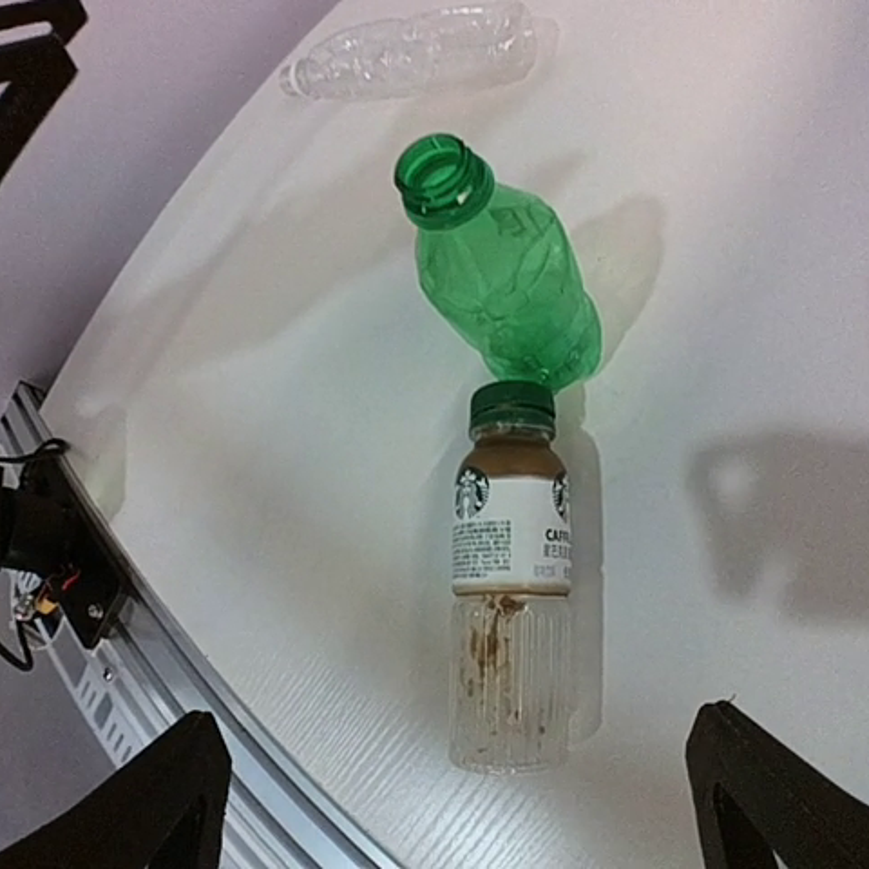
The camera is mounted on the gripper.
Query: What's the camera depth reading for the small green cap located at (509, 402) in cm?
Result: 27.8 centimetres
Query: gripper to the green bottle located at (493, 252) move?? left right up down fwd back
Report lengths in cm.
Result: right 1.5 centimetres, up 5.6 centimetres and forward 15.4 centimetres
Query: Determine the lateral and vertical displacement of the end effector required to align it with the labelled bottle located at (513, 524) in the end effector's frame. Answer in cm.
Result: right 2.6 centimetres and down 5.3 centimetres
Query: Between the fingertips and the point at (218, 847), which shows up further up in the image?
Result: the fingertips
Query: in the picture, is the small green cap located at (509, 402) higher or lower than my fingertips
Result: higher
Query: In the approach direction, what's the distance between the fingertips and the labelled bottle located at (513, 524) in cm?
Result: 15.0 centimetres
